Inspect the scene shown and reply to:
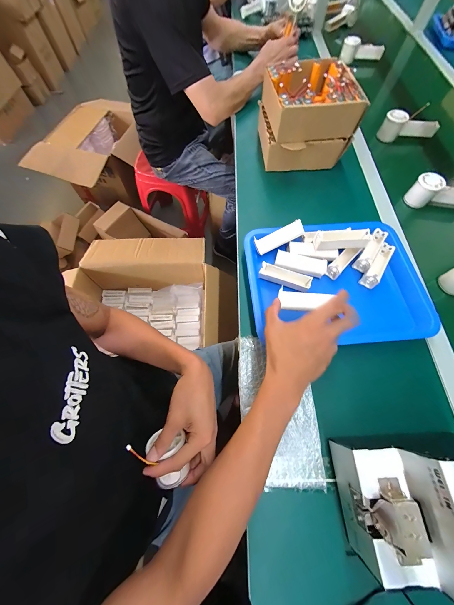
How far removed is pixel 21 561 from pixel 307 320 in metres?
0.41

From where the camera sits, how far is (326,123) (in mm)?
507

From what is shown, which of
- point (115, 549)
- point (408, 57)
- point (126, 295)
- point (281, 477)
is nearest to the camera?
point (115, 549)

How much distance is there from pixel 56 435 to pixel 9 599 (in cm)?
16.9

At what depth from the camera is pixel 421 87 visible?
1.15 m

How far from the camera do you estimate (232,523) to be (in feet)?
0.80

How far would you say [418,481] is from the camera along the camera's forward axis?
256mm

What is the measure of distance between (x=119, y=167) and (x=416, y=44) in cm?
168.5

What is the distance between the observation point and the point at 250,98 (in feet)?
2.46

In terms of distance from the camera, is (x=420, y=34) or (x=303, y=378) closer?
(x=303, y=378)

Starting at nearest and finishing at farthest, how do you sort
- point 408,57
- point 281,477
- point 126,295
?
point 281,477 → point 126,295 → point 408,57

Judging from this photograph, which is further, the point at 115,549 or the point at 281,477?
the point at 281,477

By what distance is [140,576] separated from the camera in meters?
0.23

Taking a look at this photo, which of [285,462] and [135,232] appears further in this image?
[135,232]

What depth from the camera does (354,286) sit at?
45.8 centimetres

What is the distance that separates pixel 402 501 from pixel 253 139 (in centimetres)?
85.1

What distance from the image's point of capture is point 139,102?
0.77 meters

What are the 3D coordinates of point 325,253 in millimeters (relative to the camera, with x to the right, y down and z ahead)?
(205, -102, 456)

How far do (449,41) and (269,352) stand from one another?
165.4 cm

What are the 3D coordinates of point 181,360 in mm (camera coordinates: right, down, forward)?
(-68, 87, 329)

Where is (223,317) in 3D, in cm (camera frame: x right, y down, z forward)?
(-1.4, 5.7, 83.0)

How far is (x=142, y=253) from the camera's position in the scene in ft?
2.95

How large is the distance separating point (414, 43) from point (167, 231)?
157.5cm
